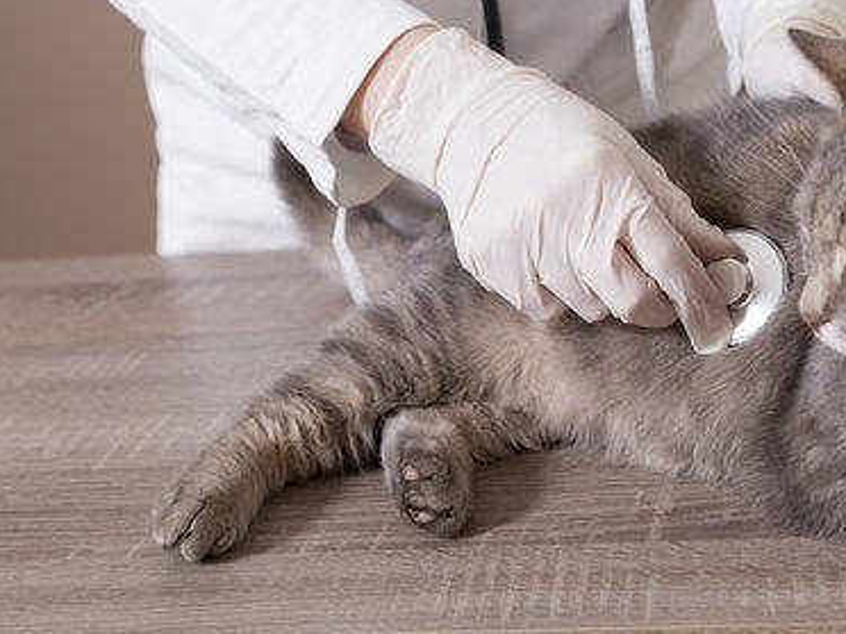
[request] What's the distance to the stethoscope chest piece from the camera position? Report lengths in cm.
[reply] Around 86.3 cm
[request] Pick the nearer of the spot at pixel x=198, y=337 and the spot at pixel x=378, y=44.
[reply] The spot at pixel x=378, y=44
[request] Can you tell how far the white latex glove seen at x=546, y=194 is from the camera? Report lengths in cm.
[reply] Around 83.0 cm
[request] How far away from the viewer does the spot at pixel x=303, y=276 sit? Report lengths in cm.
[reply] Around 112.8 cm
[request] Can you measure the white latex glove seen at x=546, y=194 to the stethoscope chest piece seen at x=751, y=282? Report lengths in cm.
[reply] Around 9.5 cm
